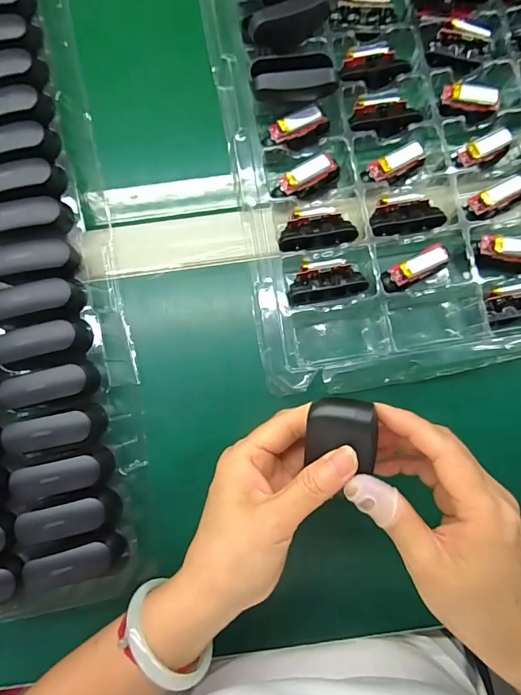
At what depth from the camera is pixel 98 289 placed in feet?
1.06

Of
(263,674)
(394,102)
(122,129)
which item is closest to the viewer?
(263,674)

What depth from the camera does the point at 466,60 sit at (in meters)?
0.34

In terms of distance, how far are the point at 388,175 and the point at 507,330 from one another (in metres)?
0.15

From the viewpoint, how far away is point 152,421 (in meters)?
0.33

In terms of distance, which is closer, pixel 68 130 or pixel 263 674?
pixel 263 674

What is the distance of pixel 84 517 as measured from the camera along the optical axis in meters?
0.28

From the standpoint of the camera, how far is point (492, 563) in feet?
0.65

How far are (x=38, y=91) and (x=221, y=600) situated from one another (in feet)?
1.26

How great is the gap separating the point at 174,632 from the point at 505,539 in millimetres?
179

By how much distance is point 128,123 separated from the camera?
381 millimetres

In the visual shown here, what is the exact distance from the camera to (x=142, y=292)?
1.095 feet

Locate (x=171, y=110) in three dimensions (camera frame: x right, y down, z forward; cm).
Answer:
(-8.6, -22.8, 39.6)

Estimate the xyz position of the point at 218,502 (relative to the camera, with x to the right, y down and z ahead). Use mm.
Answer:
(-24, 87, 231)

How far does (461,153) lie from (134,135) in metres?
0.29

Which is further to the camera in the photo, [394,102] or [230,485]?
[394,102]

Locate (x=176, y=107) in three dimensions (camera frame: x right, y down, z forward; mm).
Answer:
(-81, -232, 397)

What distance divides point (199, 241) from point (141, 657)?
0.931ft

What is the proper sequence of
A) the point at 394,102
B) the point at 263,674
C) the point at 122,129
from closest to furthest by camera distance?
the point at 263,674 < the point at 394,102 < the point at 122,129

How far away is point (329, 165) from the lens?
1.034 feet

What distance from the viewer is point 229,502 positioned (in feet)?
0.75

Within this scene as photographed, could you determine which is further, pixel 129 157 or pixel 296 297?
pixel 129 157

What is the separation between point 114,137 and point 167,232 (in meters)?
0.12
